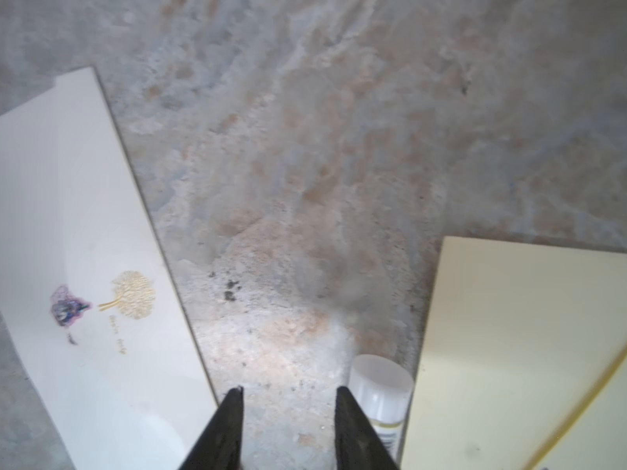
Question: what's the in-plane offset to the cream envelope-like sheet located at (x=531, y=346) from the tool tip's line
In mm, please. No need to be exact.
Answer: Move 109 mm right and 2 mm up to align with the cream envelope-like sheet located at (x=531, y=346).

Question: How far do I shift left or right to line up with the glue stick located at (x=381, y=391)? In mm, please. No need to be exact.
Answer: Something like 41 mm right.

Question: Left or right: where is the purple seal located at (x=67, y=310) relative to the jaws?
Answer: The answer is left.

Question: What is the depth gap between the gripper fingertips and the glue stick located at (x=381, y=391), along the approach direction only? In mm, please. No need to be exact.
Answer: Roughly 10 mm ahead of the tips.

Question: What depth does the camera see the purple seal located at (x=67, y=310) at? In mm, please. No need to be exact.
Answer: I'd estimate 153 mm.

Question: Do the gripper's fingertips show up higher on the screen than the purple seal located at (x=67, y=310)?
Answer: No.

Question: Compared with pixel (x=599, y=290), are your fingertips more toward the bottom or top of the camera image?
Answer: The fingertips are nearer the bottom of the camera image than pixel (x=599, y=290).

